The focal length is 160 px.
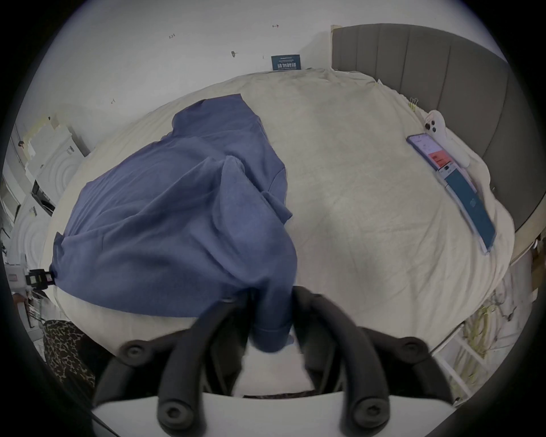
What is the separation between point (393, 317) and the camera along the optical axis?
0.10 meters

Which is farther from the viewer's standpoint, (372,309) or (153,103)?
(153,103)

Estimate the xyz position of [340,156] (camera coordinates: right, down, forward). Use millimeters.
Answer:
(90, -84, 196)

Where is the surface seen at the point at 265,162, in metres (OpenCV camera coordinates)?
(-0.011, -0.077, 0.209)

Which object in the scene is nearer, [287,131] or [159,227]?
[159,227]

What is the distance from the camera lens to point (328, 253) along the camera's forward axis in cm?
13.9

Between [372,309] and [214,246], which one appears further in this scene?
[214,246]

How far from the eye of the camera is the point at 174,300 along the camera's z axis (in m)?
0.14

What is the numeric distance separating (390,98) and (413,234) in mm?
413

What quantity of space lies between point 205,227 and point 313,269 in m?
0.12

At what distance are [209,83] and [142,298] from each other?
116.6cm

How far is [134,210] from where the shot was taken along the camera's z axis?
0.20 metres

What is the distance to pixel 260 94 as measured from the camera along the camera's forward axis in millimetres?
365

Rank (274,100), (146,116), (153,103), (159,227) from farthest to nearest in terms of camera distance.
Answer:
(153,103) → (146,116) → (274,100) → (159,227)

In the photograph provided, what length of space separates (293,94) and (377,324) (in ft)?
1.57

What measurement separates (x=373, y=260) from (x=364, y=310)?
0.153 ft

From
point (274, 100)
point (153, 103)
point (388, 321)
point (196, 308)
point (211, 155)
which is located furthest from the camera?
point (153, 103)

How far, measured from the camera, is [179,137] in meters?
0.29

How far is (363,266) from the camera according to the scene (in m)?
0.13

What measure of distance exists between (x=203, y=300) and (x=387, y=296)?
0.17 meters

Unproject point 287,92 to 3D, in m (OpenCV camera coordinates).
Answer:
(0.039, -0.345, 0.350)

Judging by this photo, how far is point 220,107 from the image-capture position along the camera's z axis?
1.001 feet

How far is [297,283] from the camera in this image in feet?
0.43
